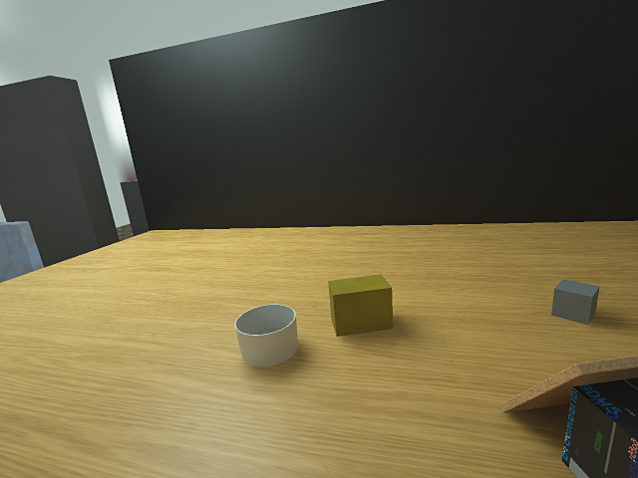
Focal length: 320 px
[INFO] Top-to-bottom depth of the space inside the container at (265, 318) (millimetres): 34mm
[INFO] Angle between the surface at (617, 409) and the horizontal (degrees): 0°
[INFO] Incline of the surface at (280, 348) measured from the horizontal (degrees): 87°
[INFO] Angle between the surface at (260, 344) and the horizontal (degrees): 89°
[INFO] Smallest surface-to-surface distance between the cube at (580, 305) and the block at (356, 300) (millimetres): 200mm
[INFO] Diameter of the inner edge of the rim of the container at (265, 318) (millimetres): 69mm
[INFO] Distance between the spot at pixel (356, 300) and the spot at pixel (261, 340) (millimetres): 122mm
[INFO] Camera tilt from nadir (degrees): 74°
